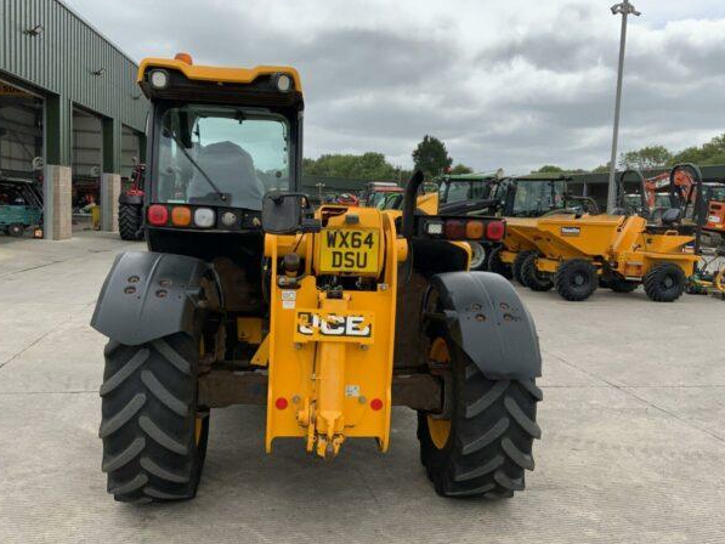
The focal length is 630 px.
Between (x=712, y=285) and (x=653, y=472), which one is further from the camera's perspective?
(x=712, y=285)

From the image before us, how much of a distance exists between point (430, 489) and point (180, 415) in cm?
139

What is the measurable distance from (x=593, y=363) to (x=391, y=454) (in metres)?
3.51

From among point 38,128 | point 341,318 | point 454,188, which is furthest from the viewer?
point 38,128

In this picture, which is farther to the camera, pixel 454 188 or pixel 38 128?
pixel 38 128

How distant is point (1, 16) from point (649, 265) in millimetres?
15833

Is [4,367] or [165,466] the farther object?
[4,367]

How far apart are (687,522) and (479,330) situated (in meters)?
1.48

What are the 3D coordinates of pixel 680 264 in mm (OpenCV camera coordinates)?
(5744, -143, 11426)

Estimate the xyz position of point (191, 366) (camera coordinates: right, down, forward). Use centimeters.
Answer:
(-82, 45, 298)

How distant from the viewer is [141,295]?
9.61ft

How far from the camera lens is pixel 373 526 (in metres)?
2.98

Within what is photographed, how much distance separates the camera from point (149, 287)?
296 cm

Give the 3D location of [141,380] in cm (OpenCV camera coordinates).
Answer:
(-103, 50, 290)

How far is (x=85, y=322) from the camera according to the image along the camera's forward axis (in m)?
7.49

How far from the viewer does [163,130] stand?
367 centimetres

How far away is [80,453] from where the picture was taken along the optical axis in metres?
3.73

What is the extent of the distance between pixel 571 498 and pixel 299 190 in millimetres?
2449

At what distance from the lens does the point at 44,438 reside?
154 inches

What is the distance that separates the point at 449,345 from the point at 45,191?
18.7 meters

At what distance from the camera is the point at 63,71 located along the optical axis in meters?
19.3

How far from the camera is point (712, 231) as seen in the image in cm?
2498

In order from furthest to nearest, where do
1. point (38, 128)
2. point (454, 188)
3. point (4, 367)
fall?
point (38, 128)
point (454, 188)
point (4, 367)
